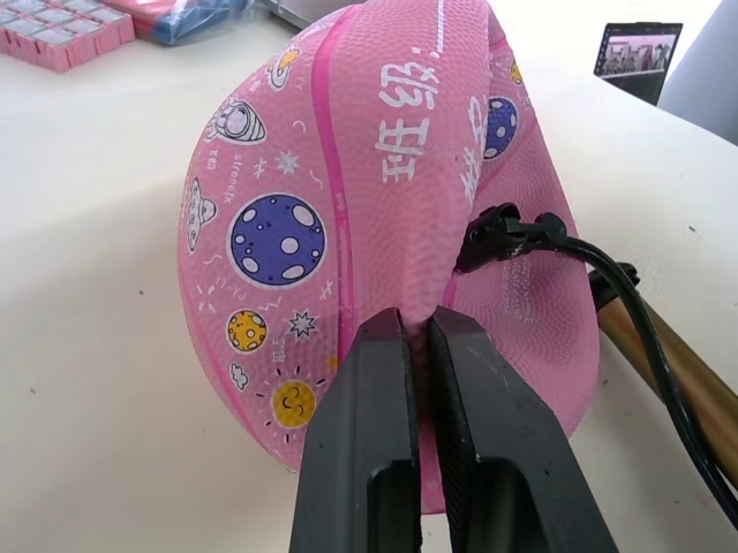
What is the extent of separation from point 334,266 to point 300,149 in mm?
29

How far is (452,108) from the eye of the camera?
9.7 cm

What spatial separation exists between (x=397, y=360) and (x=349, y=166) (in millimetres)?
48

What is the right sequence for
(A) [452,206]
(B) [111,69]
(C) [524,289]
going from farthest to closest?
(B) [111,69]
(C) [524,289]
(A) [452,206]

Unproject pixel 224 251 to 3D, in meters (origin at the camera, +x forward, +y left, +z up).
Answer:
(0.116, 0.036, 0.006)

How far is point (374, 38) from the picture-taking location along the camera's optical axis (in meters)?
0.106

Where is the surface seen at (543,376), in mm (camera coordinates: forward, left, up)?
(133, -52, -29)

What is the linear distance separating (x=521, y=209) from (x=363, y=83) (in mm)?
85

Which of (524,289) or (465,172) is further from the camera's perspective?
(524,289)

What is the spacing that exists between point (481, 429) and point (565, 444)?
0.45 inches

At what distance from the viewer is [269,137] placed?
0.112 meters

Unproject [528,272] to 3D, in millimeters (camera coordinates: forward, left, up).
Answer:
(154, -55, 1)

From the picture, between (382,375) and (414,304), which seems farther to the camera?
(414,304)

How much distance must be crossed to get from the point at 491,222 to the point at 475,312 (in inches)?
1.19

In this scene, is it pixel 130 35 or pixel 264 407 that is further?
pixel 130 35

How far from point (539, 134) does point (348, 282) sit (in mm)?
109

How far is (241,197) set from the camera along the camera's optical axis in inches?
4.52

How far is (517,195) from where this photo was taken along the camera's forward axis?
16.3 centimetres

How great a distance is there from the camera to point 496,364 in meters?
0.073

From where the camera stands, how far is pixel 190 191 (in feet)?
0.410

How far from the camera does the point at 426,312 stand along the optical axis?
0.095 m

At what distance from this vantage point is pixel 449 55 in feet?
0.338

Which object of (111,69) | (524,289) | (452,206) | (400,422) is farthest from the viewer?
(111,69)
